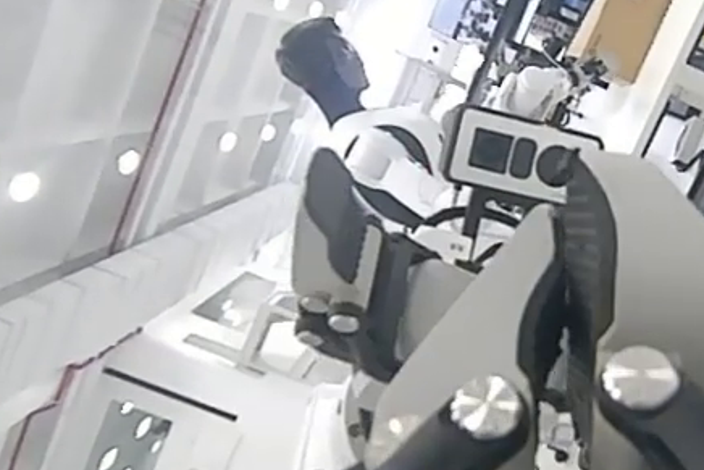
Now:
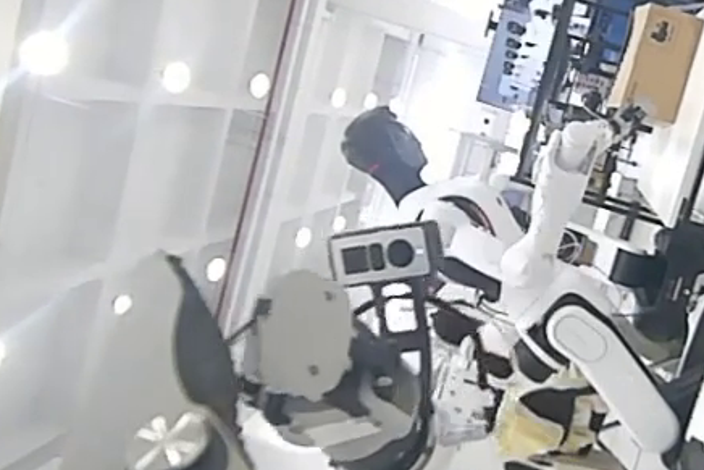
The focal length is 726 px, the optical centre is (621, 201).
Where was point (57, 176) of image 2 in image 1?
out of view
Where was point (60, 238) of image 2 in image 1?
out of view
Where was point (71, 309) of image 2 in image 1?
out of view
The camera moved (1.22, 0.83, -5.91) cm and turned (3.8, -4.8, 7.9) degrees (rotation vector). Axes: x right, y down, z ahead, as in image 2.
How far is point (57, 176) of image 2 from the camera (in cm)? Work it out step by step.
Same point in image 1: out of view, so can't triangulate
Depth: about 364.4 cm
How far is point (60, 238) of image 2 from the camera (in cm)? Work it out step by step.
Same point in image 1: out of view, so can't triangulate
Depth: about 377.3 cm
